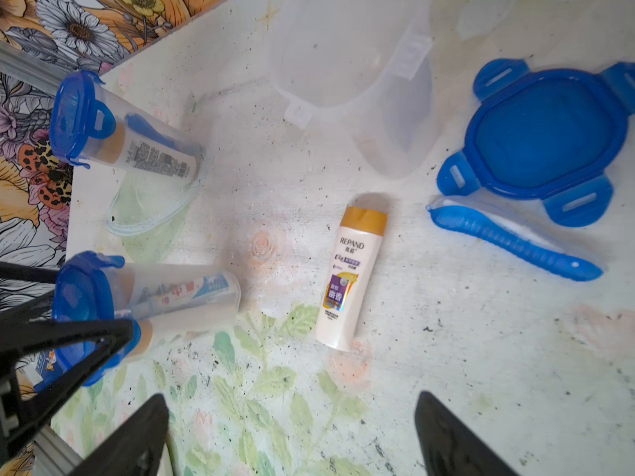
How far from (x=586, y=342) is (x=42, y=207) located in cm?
89.9

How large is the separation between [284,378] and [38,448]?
2.253 ft

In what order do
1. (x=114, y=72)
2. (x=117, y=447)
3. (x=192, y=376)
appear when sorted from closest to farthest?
(x=117, y=447) → (x=192, y=376) → (x=114, y=72)

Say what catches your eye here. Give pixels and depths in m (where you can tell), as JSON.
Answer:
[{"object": "loose blue lid", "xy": [546, 136], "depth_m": 0.216}, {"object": "orange-capped white bottle", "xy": [352, 280], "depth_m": 0.244}, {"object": "blue toothbrush", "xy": [511, 241], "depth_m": 0.213}, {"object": "empty clear cup", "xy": [354, 89]}]

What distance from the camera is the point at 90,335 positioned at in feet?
0.515

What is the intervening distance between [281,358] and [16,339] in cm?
22.1

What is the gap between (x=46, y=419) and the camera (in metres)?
0.140

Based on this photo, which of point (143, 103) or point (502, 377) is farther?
point (143, 103)

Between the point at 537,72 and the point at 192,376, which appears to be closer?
the point at 537,72

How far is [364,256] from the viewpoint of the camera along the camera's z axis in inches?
9.62

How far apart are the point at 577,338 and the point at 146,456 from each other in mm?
259

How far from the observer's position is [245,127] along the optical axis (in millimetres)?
349

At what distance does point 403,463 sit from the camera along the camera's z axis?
238 mm

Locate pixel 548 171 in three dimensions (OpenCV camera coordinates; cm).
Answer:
(16.0, -4.3, 21.3)

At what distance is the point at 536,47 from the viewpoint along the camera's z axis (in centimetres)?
23.0

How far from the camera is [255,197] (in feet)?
1.090

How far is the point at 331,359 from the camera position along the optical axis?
0.273m

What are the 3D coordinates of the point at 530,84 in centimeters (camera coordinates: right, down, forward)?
(15.4, -10.5, 22.3)
